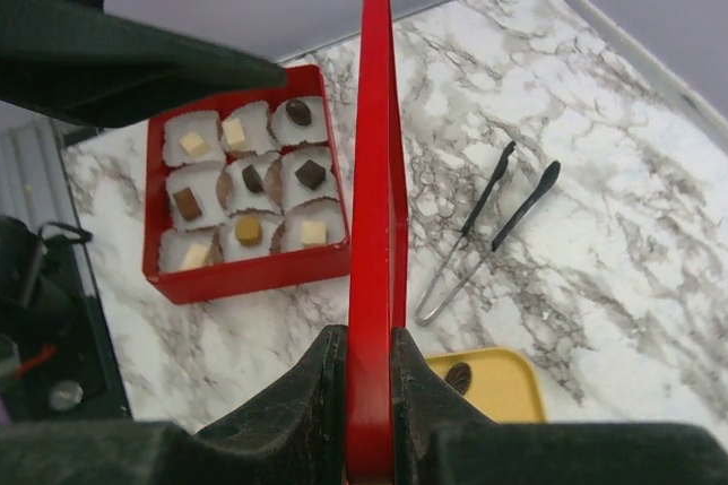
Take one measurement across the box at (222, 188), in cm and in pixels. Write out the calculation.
True span ≈ 20.4 cm
Endpoints: (145, 202), (338, 168)
Apparent span = √((338 - 145)² + (202 - 168)²) = 196 px
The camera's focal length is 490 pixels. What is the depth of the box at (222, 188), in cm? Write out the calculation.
Distance from the camera = focal length · true span / apparent span = 490 · 20.4 / 196 = 51.0 cm
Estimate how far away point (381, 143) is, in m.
0.171
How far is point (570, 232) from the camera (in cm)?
53.0
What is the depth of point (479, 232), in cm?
53.3
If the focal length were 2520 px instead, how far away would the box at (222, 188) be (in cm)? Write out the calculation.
Distance from the camera = focal length · true span / apparent span = 2520 · 20.4 / 196 = 262.3 cm
